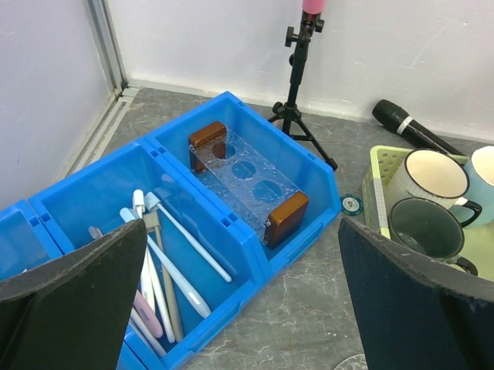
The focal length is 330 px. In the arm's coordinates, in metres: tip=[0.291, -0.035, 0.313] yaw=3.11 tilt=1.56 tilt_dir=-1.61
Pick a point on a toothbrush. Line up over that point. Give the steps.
Toothbrush: pixel (197, 302)
Going straight down, the gripper lands at: (224, 364)
Error right in the image ≈ -0.036 m
Error up in the image ≈ 0.065 m
Image right, in the arm's axes = (cos(yaw), sin(yaw)) = (cos(3.11), sin(3.11)) = (-1.000, 0.032)
Image up, in the arm's axes = (-sin(yaw), cos(yaw)) = (-0.032, -1.000)
Move = error right * image right + error up * image up = -0.036 * (-1.000, 0.032) + 0.065 * (-0.032, -1.000) = (0.034, -0.066) m
Target = tip + move = (0.291, -0.035) + (0.034, -0.066) = (0.325, -0.101) m
Distance to move = sqrt(0.034^2 + (-0.066)^2) = 0.074 m
Lined up already (within 0.02 m)? 0.074 >= 0.02, so no
